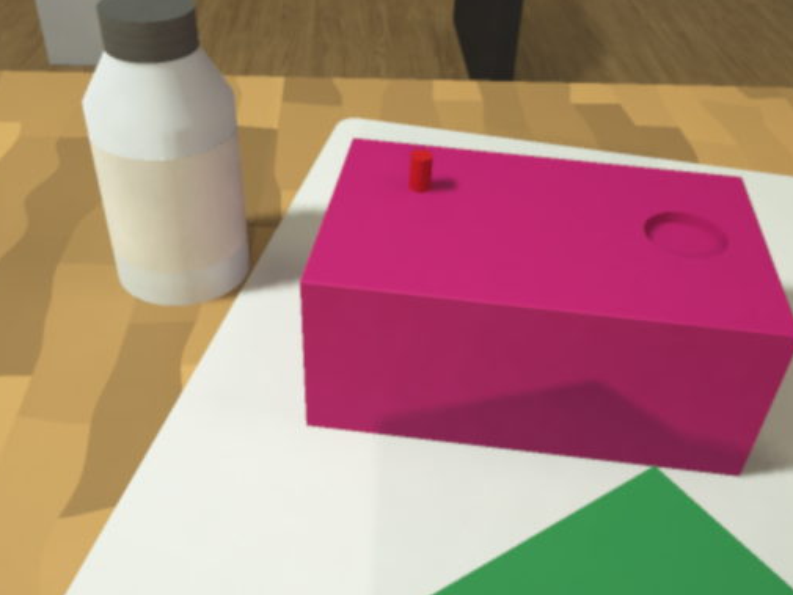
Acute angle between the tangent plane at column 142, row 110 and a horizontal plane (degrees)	60
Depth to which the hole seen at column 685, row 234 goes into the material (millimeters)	4
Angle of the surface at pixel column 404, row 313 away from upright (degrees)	0
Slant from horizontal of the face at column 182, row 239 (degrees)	90
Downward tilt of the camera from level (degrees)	38
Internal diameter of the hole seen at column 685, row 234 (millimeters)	26
